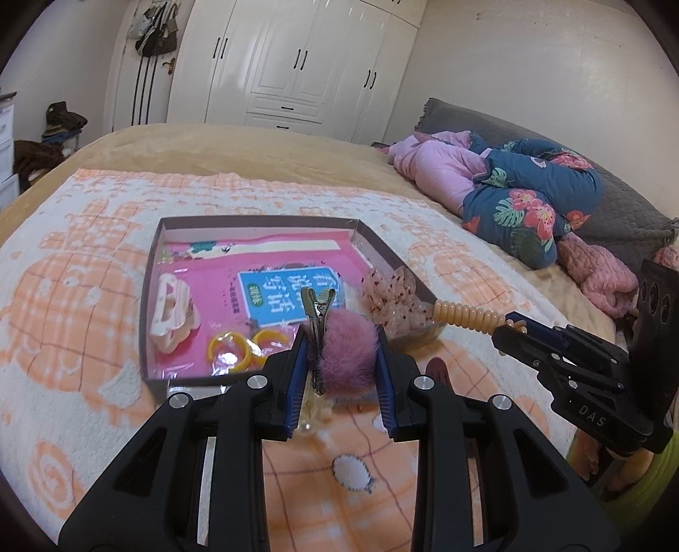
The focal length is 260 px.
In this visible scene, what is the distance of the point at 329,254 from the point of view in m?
0.380

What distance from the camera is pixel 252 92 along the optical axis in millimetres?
1969

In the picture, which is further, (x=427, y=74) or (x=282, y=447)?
(x=427, y=74)

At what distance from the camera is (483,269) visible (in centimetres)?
49.6

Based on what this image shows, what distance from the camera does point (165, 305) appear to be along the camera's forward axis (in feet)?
0.616

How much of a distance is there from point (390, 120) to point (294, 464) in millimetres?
3175

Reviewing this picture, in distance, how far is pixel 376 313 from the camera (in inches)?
10.97

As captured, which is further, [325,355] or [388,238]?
[388,238]

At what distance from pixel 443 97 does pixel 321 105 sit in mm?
1215

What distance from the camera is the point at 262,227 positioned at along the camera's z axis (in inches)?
13.77

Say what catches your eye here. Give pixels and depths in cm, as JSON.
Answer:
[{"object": "pink pom-pom hair clip", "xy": [349, 356], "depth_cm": 9.5}, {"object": "shallow brown box", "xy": [145, 306], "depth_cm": 17.5}, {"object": "speckled translucent bow", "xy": [391, 292], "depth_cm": 29.9}]

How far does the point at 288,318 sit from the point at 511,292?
0.449 metres

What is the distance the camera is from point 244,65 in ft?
5.755

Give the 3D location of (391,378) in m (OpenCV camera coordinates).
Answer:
(0.017, 0.036, 0.080)

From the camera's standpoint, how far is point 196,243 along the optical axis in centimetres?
30.8

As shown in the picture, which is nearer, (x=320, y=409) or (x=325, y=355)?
(x=325, y=355)

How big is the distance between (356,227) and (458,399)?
1.219 ft

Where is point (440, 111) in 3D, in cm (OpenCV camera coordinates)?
(84.8, -132.9, 177.3)
